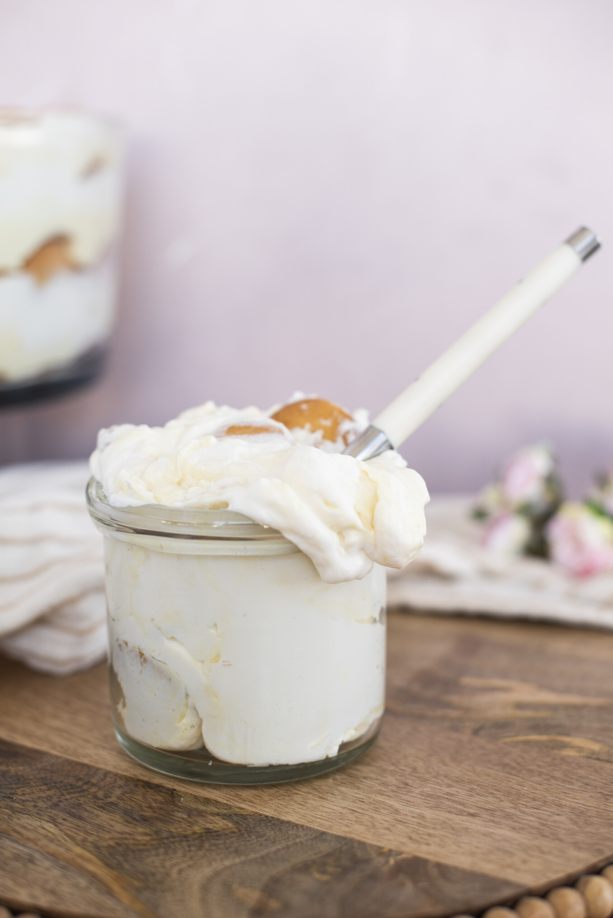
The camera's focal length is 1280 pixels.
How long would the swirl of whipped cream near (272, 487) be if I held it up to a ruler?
0.088 metres.
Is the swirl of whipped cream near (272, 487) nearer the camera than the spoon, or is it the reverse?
The swirl of whipped cream.
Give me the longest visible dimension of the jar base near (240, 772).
0.067 metres.
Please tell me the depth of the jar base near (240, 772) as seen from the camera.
0.352 metres.
